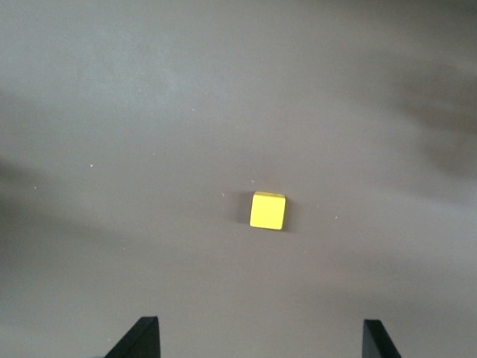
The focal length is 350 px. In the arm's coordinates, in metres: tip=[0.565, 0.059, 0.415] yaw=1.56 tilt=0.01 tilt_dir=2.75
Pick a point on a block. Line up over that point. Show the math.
Block: pixel (268, 212)
Where the gripper would land: (277, 214)
Offset right in the picture ~ -0.014 m
Offset up in the picture ~ 0.003 m
Picture right, in the arm's axes = (cos(yaw), sin(yaw)) = (cos(1.56), sin(1.56)) = (0.011, 1.000)
Picture up, in the arm's axes = (-sin(yaw), cos(yaw)) = (-1.000, 0.011)
Move = offset right * picture right + offset up * picture up = -0.014 * (0.011, 1.000) + 0.003 * (-1.000, 0.011) = (-0.003, -0.014) m
New position = tip + move = (0.565, 0.059) + (-0.003, -0.014) = (0.562, 0.045) m
Length of the move = sqrt((-0.003)**2 + (-0.014)**2) = 0.014 m
Lined up before the move (within 0.02 m)? 0.014 < 0.02, so yes
